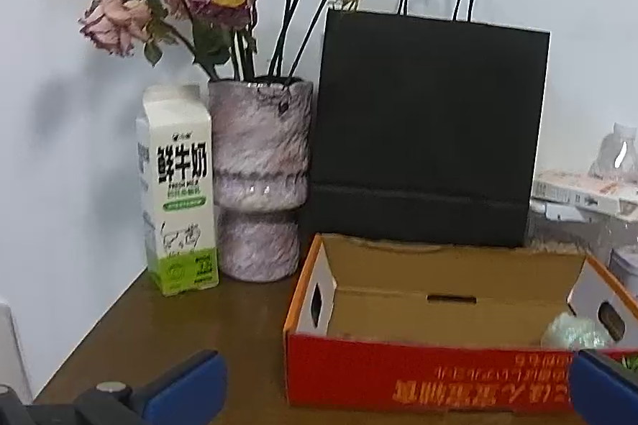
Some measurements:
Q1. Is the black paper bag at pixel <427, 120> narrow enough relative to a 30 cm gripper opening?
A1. yes

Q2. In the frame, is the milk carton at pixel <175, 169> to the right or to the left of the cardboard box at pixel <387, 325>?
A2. left

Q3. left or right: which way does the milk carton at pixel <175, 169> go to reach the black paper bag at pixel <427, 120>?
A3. right

